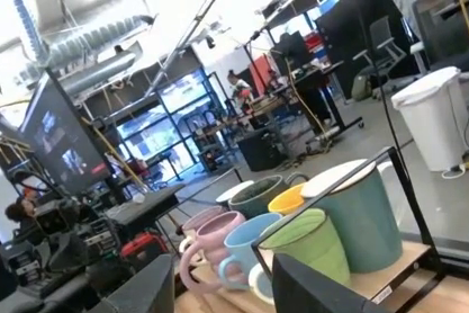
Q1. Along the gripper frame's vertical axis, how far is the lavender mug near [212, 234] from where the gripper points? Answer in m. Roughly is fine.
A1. You'd move 0.18m down.

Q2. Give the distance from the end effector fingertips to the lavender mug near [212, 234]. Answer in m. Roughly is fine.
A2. Close to 0.45m.

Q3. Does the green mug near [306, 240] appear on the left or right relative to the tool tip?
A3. Right, judging by the image.

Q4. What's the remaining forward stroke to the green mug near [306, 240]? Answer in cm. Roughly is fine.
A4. The green mug near [306, 240]: 25cm.

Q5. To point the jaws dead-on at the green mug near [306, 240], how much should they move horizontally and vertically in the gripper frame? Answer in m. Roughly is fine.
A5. Move the gripper 0.11m right and 0.11m down.

